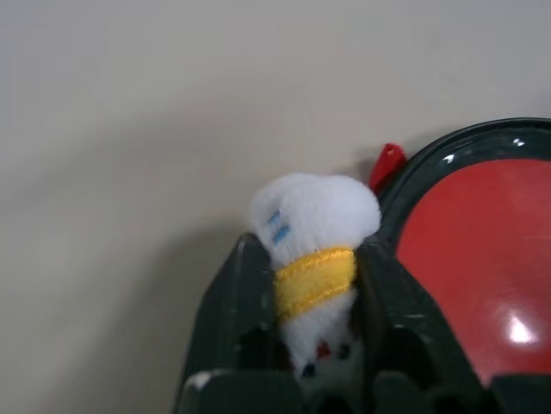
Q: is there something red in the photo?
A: yes, there's a red surface inside a dark rim on the right.
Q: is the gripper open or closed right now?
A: partly closed, around a soft toy
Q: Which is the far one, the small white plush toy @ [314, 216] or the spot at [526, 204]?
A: the spot at [526, 204]
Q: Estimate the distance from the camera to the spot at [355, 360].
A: 7.3 cm
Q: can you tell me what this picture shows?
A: a dark gripper holds a fuzzy white toy with a yellow band over a pale surface, next to a round red object with a dark rim.
